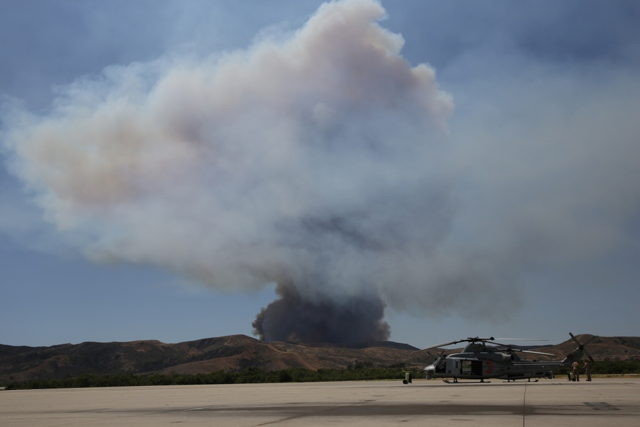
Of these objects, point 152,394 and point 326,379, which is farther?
point 326,379

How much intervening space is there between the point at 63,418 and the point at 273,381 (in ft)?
145

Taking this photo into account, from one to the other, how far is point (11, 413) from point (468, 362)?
28.4 metres

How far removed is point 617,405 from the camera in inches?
724

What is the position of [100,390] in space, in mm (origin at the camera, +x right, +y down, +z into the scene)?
(-17442, 14106, 46656)

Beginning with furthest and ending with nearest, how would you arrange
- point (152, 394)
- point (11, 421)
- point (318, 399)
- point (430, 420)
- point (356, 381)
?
point (356, 381) > point (152, 394) > point (318, 399) > point (11, 421) > point (430, 420)

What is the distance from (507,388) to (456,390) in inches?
134

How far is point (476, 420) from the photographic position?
14.2 metres

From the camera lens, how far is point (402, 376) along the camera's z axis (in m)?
60.5

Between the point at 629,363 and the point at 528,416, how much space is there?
56774 millimetres

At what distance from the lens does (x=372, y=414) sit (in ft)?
55.1

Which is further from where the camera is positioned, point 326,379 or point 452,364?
point 326,379

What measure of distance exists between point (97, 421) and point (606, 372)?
55.9 m

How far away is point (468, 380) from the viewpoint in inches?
1845

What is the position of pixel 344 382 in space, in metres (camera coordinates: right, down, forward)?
(2.14, 15.09, 52.38)

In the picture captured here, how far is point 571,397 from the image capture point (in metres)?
22.5

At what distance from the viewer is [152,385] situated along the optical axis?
2391 inches

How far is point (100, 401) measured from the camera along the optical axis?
29531 millimetres

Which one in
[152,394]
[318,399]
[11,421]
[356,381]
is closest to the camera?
[11,421]

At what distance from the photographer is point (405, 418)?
15.0 metres

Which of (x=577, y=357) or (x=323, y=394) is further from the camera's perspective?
(x=577, y=357)

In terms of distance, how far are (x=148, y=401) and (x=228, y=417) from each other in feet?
38.6

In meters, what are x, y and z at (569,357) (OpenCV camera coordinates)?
(18.02, 10.38, 42.28)
